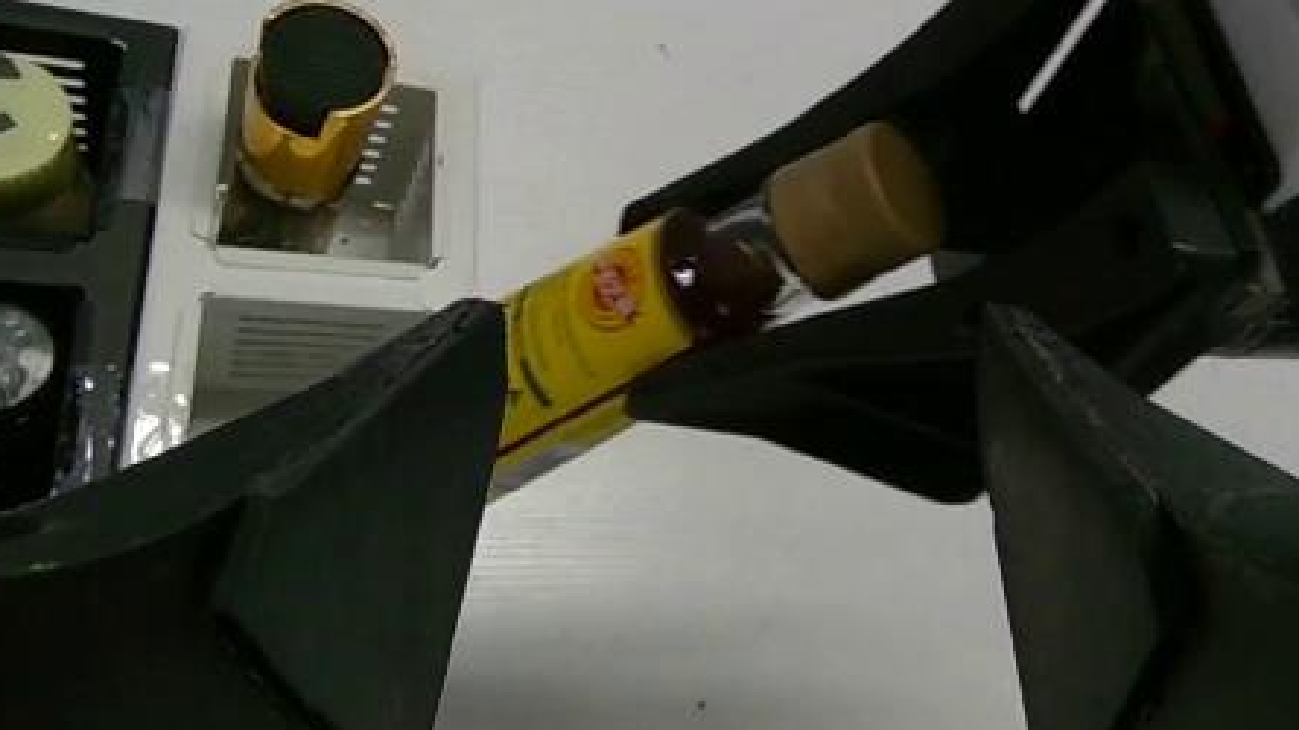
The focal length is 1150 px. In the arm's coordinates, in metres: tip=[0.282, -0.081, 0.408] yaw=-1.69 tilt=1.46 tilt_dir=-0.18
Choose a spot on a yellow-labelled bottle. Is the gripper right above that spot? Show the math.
Yellow-labelled bottle: pixel (853, 211)
Spot straight below the gripper: (277, 706)
Offset right in the picture ≈ 0.038 m
Offset up in the picture ≈ 0.045 m
Picture right, in the arm's axes = (cos(yaw), sin(yaw)) = (cos(-1.69), sin(-1.69)) = (-0.119, -0.993)
Picture up, in the arm's axes = (-sin(yaw), cos(yaw)) = (0.993, -0.119)
Move = offset right × picture right + offset up × picture up = 0.038 × (-0.119, -0.993) + 0.045 × (0.993, -0.119) = (0.040, -0.043) m
Target = tip + move = (0.282, -0.081) + (0.040, -0.043) = (0.322, -0.124) m
Distance to move = √(0.040² + (-0.043)²) = 0.059 m
Lined up (within 0.02 m)? 0.059 ≥ 0.02, so no
